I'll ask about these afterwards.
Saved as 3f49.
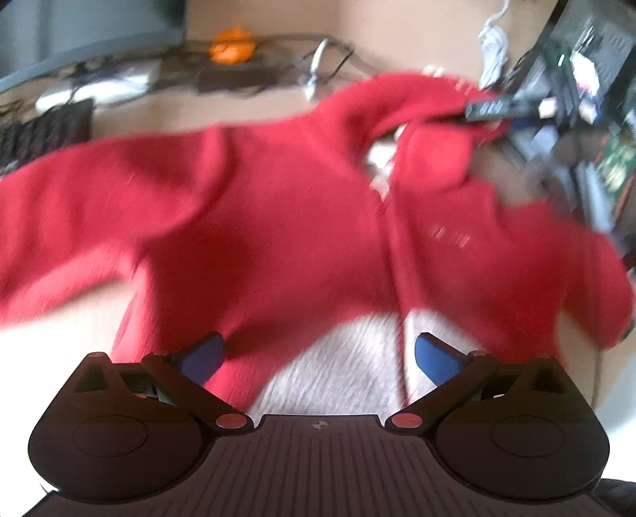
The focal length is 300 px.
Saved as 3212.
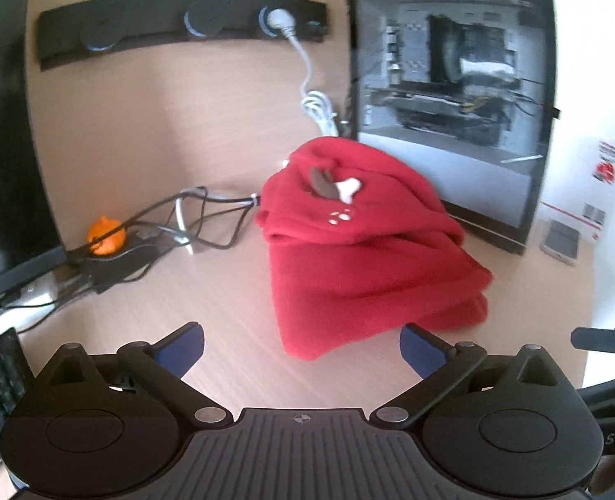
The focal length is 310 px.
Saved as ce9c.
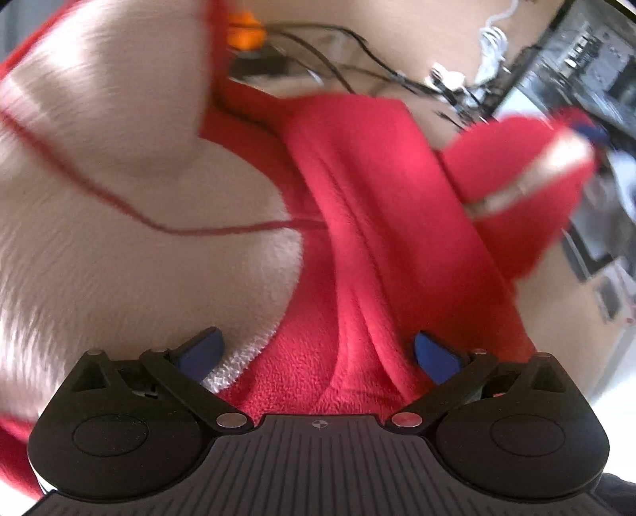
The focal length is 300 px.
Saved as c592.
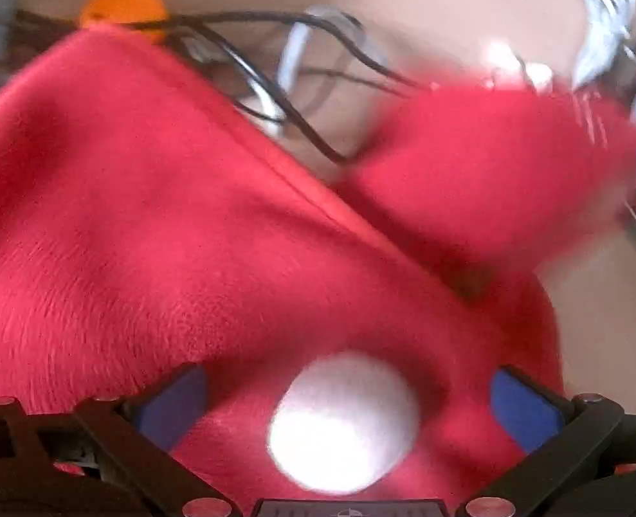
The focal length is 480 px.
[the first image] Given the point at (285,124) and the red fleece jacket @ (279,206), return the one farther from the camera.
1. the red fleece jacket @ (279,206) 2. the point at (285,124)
2
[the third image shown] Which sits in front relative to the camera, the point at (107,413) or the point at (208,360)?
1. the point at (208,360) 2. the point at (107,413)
2
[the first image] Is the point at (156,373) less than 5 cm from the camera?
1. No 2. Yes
1
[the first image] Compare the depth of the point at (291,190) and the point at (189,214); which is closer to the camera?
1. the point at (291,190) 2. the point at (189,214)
2
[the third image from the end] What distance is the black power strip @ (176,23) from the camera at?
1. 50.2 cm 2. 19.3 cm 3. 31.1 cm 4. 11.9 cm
3
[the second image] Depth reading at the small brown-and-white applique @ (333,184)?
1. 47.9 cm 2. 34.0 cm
2
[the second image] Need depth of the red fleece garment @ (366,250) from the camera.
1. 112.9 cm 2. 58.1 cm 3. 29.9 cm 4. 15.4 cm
3
